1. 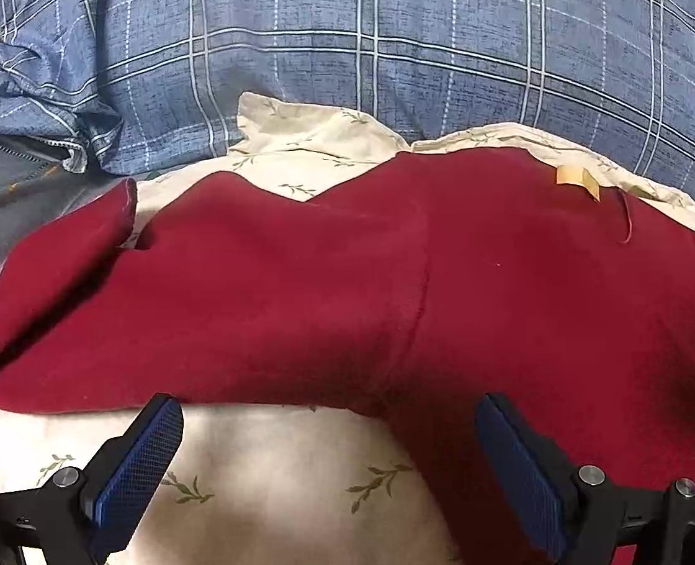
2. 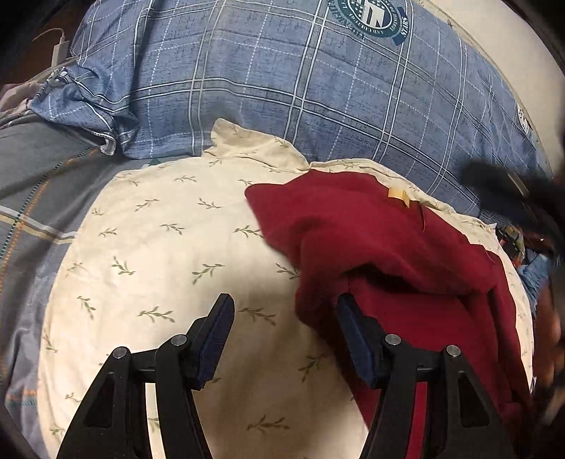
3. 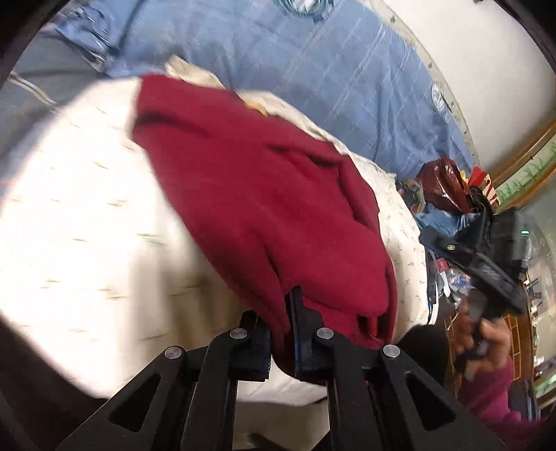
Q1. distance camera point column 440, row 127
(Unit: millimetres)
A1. 603

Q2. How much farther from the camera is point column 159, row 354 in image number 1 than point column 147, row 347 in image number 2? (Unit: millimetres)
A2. 30

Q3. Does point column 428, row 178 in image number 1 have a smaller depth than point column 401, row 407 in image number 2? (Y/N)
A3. N

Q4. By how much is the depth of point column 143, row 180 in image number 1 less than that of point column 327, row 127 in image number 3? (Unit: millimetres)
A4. 166

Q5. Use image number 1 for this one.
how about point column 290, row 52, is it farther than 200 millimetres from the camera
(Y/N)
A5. Y

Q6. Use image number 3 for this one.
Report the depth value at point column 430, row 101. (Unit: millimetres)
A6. 517

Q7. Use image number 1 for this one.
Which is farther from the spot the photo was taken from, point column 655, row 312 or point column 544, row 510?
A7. point column 655, row 312

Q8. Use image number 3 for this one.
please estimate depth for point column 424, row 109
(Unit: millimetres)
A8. 534

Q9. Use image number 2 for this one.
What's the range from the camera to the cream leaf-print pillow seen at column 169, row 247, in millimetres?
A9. 170

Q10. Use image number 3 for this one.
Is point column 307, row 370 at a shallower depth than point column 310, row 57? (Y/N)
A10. Y

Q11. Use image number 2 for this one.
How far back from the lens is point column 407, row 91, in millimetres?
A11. 278

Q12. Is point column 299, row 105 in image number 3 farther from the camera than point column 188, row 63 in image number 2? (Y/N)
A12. Y

